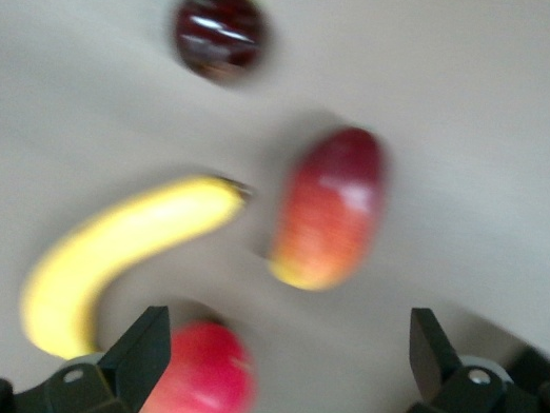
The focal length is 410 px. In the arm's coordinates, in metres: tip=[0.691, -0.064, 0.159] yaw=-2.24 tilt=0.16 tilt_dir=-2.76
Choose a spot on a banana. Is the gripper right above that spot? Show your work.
Banana: pixel (172, 213)
Where the gripper would land: (274, 223)
Gap right in the image ~ -0.068 m
Gap up in the image ~ 0.021 m
Image right, in the arm's axes = (cos(yaw), sin(yaw)) = (cos(-2.24), sin(-2.24)) = (-0.620, -0.784)
Image up, in the arm's axes = (-sin(yaw), cos(yaw)) = (0.784, -0.620)
Move = gap right * image right + gap up * image up = -0.068 * (-0.620, -0.784) + 0.021 * (0.784, -0.620) = (0.059, 0.040) m
Target = tip + move = (0.691, -0.064) + (0.059, 0.040) = (0.750, -0.024) m
Length of the move = sqrt(0.059**2 + 0.040**2) = 0.071 m
Lined up (within 0.02 m)? 0.071 >= 0.02, so no
